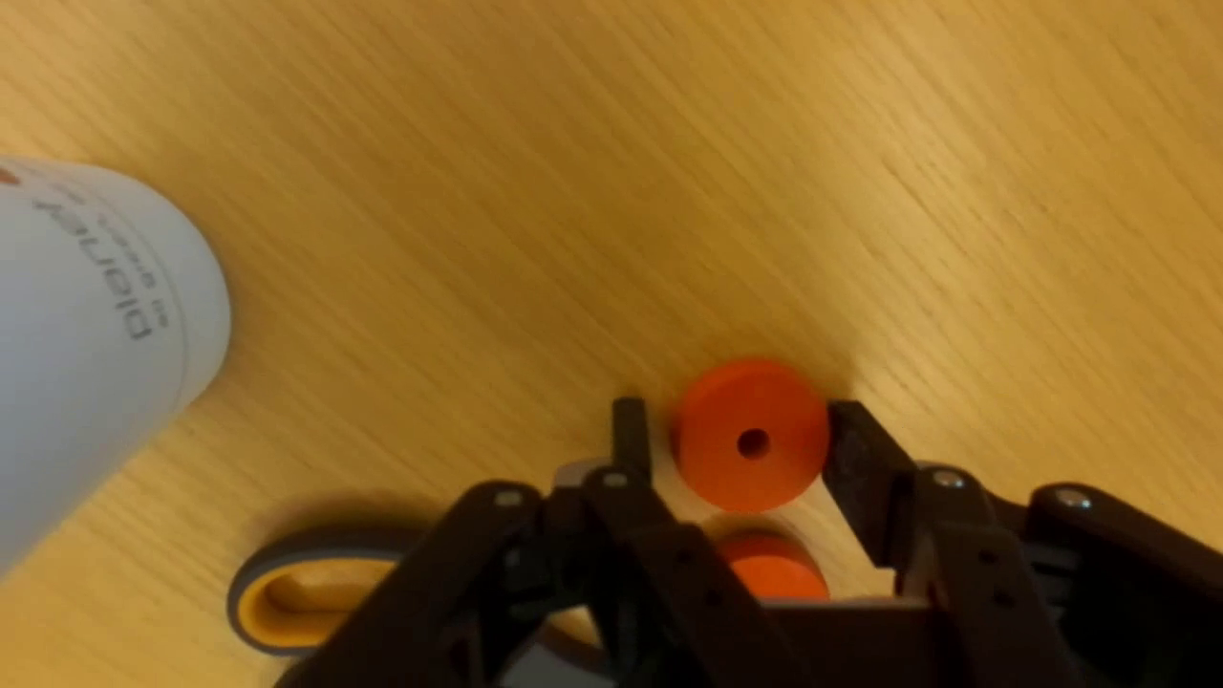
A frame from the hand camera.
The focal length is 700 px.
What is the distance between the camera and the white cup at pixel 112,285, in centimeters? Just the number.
12.2
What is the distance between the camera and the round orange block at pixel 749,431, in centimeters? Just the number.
16.5
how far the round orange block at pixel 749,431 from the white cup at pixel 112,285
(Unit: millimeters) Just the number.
130
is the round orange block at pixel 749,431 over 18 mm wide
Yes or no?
Yes
